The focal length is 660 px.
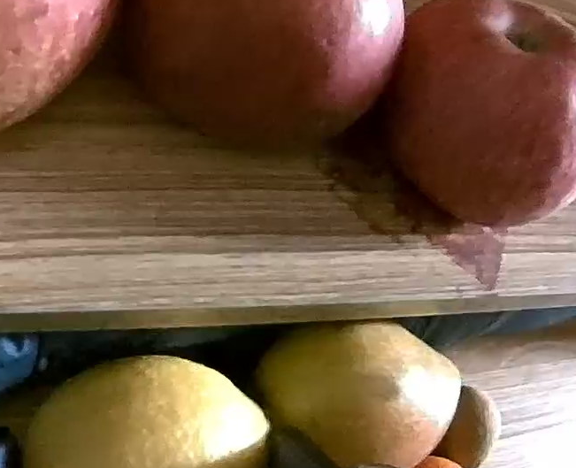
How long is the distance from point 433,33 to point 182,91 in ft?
0.21

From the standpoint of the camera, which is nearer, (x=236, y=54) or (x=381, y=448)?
(x=236, y=54)

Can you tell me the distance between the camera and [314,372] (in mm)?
166

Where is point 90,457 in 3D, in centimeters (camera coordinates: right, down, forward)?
(-4.1, 4.8, 12.9)

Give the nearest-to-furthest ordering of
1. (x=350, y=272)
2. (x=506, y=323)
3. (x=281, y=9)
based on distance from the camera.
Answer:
(x=281, y=9) < (x=350, y=272) < (x=506, y=323)

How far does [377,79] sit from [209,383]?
0.259 feet

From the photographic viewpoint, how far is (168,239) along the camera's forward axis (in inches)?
5.63

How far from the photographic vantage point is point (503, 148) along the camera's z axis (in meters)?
0.15

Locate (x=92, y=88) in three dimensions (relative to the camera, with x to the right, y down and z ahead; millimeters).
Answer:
(-47, -37, 154)

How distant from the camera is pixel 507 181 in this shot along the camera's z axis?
0.505 feet

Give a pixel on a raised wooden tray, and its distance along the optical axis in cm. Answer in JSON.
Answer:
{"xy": [102, 235], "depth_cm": 13.7}

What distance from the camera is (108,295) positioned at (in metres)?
0.13

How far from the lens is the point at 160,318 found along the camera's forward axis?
0.14 meters

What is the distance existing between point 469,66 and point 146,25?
7.5 cm

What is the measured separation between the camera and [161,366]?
0.14 metres

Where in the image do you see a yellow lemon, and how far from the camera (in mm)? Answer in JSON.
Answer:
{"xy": [142, 461], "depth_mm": 130}

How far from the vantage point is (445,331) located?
207 millimetres

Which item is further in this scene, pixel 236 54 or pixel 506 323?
pixel 506 323

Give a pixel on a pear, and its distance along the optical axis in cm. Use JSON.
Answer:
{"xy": [359, 389], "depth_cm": 16.4}

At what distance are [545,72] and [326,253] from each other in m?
0.07
